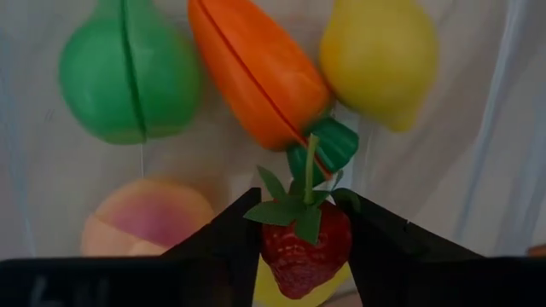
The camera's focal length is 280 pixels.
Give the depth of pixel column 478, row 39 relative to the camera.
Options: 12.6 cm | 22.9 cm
12.6 cm
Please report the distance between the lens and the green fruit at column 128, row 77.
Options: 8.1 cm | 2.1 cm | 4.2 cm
8.1 cm
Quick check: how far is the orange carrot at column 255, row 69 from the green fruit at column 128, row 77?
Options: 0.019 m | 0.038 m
0.038 m
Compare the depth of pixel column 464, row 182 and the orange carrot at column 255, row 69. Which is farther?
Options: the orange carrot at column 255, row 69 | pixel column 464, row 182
pixel column 464, row 182
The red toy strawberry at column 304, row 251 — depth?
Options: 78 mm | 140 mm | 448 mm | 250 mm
78 mm
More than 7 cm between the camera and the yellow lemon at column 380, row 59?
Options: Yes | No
Yes
